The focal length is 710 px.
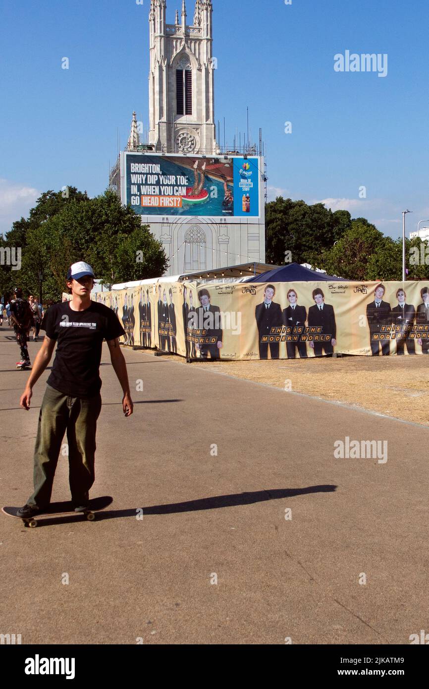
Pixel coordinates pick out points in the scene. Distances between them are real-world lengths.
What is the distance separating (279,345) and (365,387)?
6.59 m

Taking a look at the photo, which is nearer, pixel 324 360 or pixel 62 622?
pixel 62 622

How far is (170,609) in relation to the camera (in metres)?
3.64

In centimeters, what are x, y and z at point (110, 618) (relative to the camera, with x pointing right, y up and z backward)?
(-52, -136, -355)

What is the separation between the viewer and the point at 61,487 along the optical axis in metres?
6.18

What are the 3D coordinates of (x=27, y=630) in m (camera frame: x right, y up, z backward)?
(-0.89, -1.37, -3.41)

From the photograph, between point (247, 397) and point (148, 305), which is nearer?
point (247, 397)

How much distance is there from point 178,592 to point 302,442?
4.37 metres

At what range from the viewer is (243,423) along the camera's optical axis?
9.36 metres

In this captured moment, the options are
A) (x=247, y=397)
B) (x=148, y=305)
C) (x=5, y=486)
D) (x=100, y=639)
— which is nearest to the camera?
(x=100, y=639)

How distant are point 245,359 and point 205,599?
51.8 feet

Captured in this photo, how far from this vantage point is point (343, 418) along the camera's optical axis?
9.70 meters

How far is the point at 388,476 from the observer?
6488 mm

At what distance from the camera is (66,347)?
16.6 ft

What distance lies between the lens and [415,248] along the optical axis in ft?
211

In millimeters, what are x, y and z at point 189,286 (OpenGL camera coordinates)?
(-677, 1563, -19312)

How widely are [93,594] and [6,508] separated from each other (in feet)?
5.09

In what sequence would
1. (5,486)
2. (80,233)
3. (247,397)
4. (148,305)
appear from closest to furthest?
(5,486) < (247,397) < (148,305) < (80,233)

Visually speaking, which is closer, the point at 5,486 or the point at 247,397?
the point at 5,486

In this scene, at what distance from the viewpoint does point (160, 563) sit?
14.1 ft

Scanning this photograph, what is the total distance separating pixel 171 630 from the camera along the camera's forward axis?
134 inches

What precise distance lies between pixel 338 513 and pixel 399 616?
1.75 meters

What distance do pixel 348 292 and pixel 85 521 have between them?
1558 centimetres
